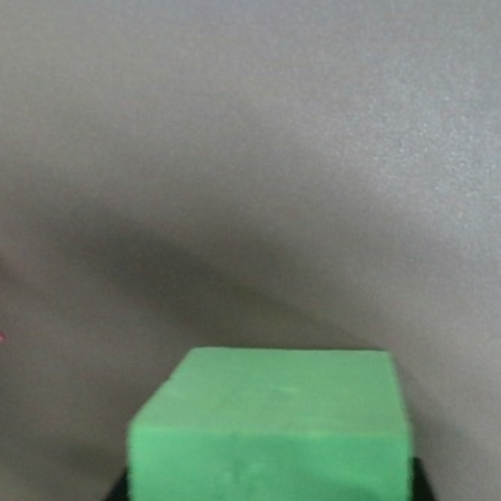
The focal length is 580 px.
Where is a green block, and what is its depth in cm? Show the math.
Pixel: (270, 456)
Edge pixels: (130, 486), (409, 486)
Apparent size = 409 - 130 = 279 px
True size ≈ 5.7 cm
Depth = focal length * true size / apparent size = 580 * 5.7 / 279 = 11.8 cm
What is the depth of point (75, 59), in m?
0.164
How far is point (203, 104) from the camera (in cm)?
16.4
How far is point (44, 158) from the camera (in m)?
0.169
